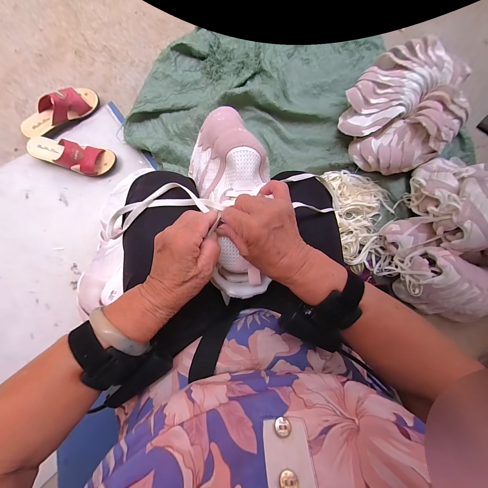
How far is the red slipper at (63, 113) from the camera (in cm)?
69.0
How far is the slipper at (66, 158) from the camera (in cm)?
67.4
